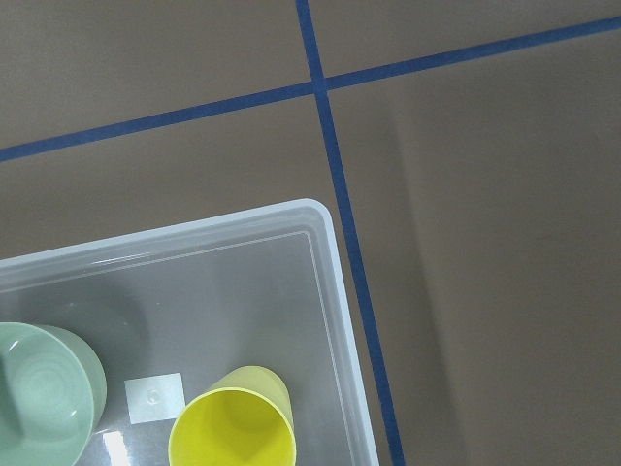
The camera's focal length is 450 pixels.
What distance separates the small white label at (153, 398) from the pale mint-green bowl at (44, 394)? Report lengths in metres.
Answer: 0.086 metres
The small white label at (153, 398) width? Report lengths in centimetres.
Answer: 4.4 centimetres
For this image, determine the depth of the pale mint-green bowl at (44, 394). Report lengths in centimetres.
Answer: 35.2 centimetres
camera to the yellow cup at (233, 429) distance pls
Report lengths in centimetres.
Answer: 33.8 centimetres
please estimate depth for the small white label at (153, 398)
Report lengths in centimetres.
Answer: 35.1 centimetres
